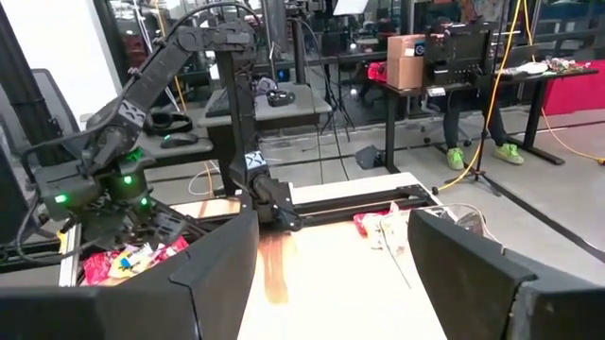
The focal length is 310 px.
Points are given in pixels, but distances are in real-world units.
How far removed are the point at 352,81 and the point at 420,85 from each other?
4.581 ft

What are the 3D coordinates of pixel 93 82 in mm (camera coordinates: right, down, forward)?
(-2156, -871, 3035)

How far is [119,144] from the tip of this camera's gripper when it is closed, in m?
0.445

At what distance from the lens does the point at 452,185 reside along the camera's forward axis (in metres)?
2.424

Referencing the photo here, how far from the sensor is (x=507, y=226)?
1.917 m

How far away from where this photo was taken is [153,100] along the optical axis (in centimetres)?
47.5

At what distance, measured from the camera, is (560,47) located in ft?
12.728

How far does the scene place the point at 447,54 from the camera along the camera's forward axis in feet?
6.728

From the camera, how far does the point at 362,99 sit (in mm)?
3642

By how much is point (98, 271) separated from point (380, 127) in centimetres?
351.0

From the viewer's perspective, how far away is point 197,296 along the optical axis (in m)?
0.060

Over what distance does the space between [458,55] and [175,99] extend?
2835 millimetres

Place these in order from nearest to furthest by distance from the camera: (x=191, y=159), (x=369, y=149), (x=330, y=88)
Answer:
(x=191, y=159), (x=369, y=149), (x=330, y=88)

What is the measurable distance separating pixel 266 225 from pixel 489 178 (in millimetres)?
2356

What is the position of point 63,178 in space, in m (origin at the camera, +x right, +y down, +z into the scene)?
(-0.348, 0.012, 0.431)

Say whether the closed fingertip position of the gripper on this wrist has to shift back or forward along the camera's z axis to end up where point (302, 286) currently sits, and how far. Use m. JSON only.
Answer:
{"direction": "forward", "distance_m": 0.417}

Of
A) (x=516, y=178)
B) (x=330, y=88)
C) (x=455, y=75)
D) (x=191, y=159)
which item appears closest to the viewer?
(x=191, y=159)

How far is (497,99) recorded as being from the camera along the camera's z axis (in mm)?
2560

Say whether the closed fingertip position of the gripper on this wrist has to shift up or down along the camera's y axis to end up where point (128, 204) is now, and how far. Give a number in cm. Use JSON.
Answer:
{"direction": "down", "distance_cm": 3.8}

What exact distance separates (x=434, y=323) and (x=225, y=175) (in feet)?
2.699

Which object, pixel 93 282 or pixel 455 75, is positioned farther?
pixel 455 75

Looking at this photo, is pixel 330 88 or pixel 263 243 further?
pixel 330 88

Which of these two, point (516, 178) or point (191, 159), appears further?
point (516, 178)

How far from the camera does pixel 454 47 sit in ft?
6.701

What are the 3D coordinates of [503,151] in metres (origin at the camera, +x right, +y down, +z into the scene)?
(1.737, -0.161, 2.714)

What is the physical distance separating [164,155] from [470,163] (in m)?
2.508

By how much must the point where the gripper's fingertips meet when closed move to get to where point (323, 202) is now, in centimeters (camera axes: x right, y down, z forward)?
(2.6, 6.1, 63.4)
